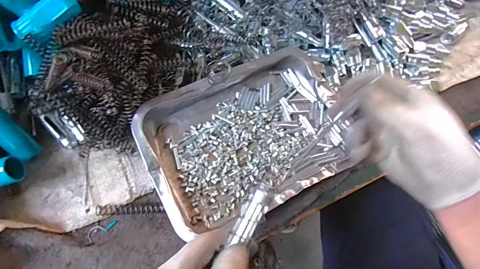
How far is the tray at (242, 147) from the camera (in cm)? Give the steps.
Endpoints: (145, 166), (335, 93)
Physical size: about 25.7 cm
Size in the image = sqrt((335 - 145)^2 + (166 - 93)^2) = 204 px
Focal length: about 280 px
Distance from the camera = focal length * physical size / size in the image = 280 * 25.7 / 204 = 35.3 cm
